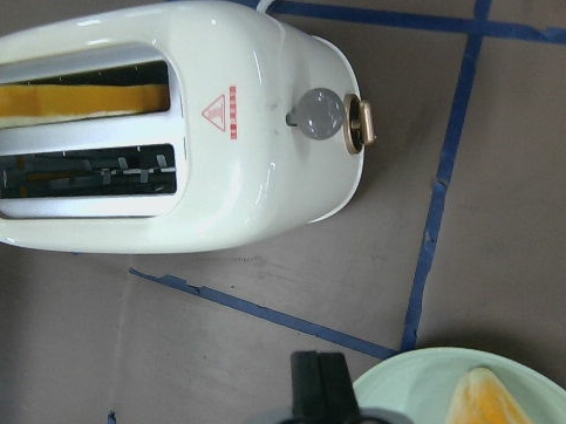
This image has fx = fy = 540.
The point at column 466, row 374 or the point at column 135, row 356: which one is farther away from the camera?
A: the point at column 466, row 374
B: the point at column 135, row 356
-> B
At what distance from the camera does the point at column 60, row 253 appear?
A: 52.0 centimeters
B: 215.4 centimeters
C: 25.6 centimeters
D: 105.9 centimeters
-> A
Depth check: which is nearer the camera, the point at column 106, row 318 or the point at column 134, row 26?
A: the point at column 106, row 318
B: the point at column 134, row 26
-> B
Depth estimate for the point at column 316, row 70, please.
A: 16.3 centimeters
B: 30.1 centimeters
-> B
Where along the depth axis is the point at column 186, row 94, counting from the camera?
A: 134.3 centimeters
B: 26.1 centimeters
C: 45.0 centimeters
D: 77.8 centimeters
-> B
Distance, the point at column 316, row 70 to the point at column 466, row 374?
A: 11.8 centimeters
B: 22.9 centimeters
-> B
